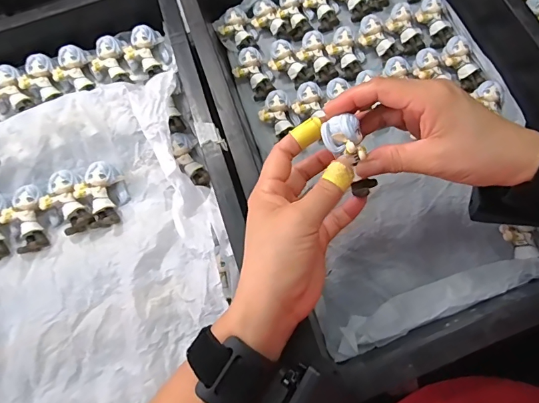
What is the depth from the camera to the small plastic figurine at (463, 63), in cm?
43.6
